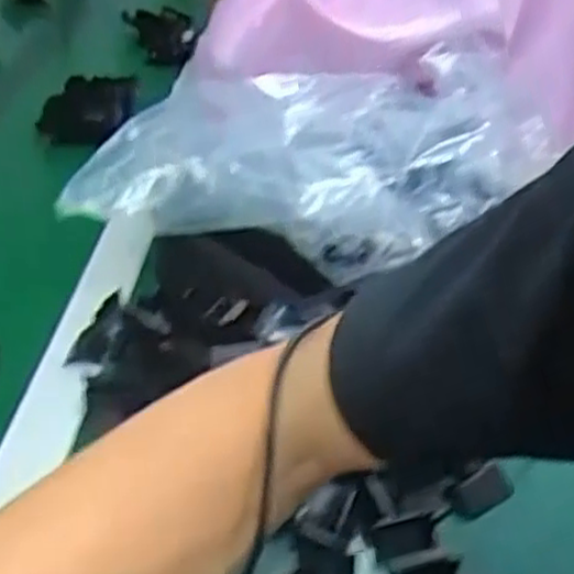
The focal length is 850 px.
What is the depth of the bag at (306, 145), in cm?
61.1
